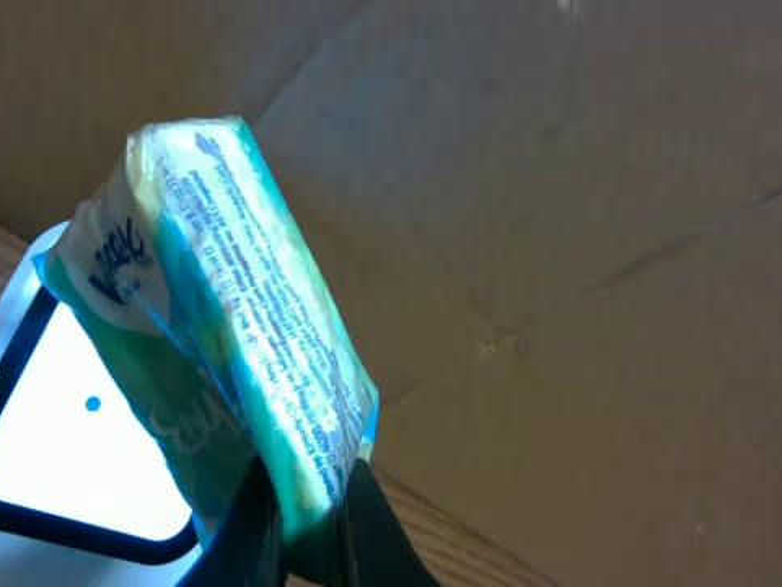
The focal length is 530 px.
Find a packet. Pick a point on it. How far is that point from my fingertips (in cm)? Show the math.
Where the fingertips would meet: pixel (316, 485), depth ~ 9.5 cm
Packet: pixel (180, 268), depth ~ 7.8 cm
Ahead = object depth - fingertip depth = 7.8 - 9.5 = -1.7 cm
Right of the fingertips ~ -2.0 cm
Down from the fingertips ~ -3.8 cm
Distance = sqrt(ahead**2 + right**2 + down**2) = sqrt((-1.7)**2 + (-2.0)**2 + (-3.8)**2) = 4.6 cm
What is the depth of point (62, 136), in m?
0.225
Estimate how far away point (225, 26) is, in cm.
18.3
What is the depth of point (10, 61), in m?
0.208
